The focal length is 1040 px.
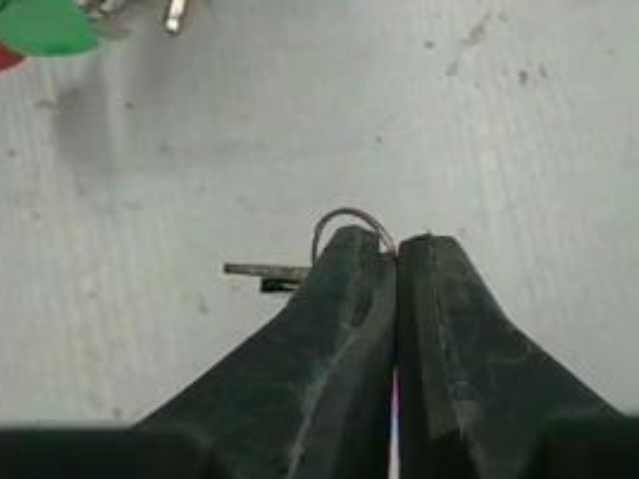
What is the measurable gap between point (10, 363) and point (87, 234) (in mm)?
44

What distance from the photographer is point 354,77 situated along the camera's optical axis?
1.066ft

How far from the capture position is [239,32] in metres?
0.327

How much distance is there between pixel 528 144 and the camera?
322mm

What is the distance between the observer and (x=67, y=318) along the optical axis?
0.323 metres

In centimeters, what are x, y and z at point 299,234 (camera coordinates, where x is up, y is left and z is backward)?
(0.2, 0.5, -32.3)

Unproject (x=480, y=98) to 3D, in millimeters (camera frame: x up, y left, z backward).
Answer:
(45, -52, -323)

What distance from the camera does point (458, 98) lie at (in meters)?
0.324

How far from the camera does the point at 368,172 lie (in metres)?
0.323

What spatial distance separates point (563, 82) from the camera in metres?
0.323

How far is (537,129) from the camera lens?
12.70 inches

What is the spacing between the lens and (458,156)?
0.323m

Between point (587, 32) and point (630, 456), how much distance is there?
30.9cm

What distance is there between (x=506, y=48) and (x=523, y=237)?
60 millimetres

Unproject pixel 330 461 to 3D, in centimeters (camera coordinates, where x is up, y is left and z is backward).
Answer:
(-1.6, -0.1, -7.7)
